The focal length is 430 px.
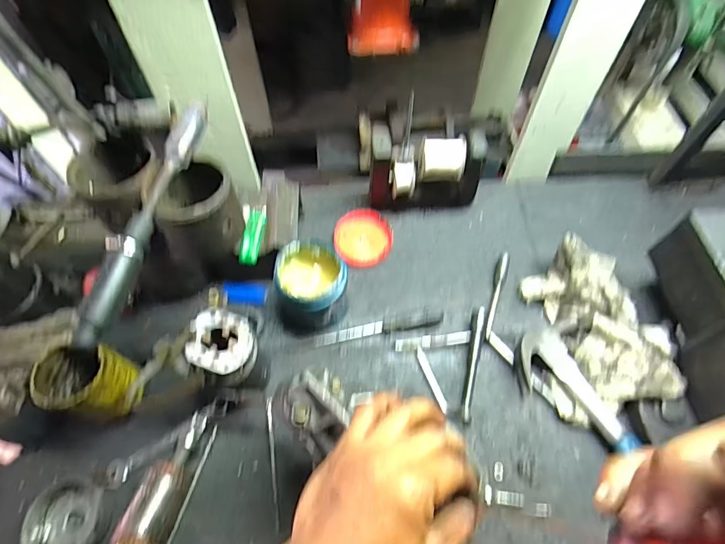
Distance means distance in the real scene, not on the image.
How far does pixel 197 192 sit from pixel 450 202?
39.1 centimetres

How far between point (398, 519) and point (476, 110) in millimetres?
1120

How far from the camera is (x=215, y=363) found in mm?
455

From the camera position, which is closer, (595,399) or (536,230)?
(595,399)

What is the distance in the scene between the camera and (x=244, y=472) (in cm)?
51.8

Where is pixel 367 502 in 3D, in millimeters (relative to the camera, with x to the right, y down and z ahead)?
(3, 132, 244)

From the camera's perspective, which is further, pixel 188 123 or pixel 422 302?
pixel 422 302

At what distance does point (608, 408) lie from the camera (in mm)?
526

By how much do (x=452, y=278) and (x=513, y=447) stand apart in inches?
9.59

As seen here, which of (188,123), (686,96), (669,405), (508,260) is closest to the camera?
(188,123)

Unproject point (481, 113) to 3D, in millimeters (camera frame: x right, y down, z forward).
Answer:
(320, -427, 1147)

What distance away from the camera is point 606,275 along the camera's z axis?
0.584 meters

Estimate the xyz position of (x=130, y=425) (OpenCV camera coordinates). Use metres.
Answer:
(-0.299, 0.198, 0.548)

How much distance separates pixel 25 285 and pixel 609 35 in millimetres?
922

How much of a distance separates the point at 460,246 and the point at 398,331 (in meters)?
0.178

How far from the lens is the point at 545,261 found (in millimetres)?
668

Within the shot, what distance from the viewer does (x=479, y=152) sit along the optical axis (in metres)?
0.591

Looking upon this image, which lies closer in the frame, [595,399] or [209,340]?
[209,340]

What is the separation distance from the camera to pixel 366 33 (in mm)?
748

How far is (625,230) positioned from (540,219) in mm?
133

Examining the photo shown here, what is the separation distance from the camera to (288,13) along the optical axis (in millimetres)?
1955

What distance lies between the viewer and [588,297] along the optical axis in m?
0.577

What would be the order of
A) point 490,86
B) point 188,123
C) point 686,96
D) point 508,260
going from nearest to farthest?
point 188,123 → point 508,260 → point 490,86 → point 686,96
